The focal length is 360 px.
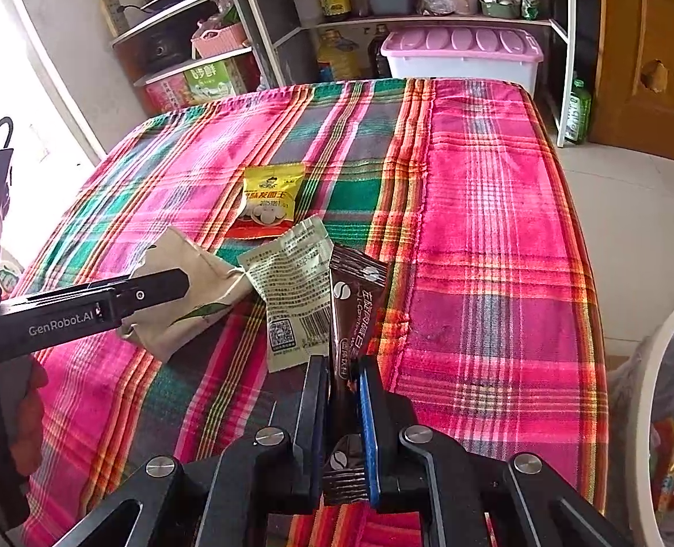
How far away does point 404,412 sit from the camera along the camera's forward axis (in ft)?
0.280

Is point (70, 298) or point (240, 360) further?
point (240, 360)

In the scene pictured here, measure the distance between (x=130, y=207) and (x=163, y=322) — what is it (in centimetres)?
21.5

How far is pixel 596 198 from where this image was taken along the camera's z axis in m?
0.839

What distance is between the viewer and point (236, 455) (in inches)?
2.58

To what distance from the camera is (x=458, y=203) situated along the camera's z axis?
0.750 feet

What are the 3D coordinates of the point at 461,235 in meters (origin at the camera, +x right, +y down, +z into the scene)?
(0.077, -0.024, 0.210)

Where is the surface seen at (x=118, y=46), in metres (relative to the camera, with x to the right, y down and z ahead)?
(-0.960, -1.006, 1.097)

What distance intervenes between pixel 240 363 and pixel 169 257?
8.6cm

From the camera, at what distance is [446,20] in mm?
1019

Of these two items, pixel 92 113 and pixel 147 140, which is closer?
pixel 147 140

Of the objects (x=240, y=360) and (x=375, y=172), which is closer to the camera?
(x=240, y=360)

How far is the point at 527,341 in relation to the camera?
0.160m

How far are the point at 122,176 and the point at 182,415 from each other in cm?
35.9

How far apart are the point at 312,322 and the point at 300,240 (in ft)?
0.168

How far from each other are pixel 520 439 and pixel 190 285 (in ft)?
0.654

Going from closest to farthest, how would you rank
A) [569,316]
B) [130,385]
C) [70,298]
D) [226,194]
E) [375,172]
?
1. [70,298]
2. [569,316]
3. [130,385]
4. [375,172]
5. [226,194]

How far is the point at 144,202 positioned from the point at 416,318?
306 mm

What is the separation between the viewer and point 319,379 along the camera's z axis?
9.8 centimetres

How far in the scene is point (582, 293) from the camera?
16.7 centimetres

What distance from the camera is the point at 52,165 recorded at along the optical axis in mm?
2320

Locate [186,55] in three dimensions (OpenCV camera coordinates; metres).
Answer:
(-0.627, -0.913, 1.178)

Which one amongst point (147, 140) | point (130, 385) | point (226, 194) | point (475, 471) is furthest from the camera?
point (147, 140)
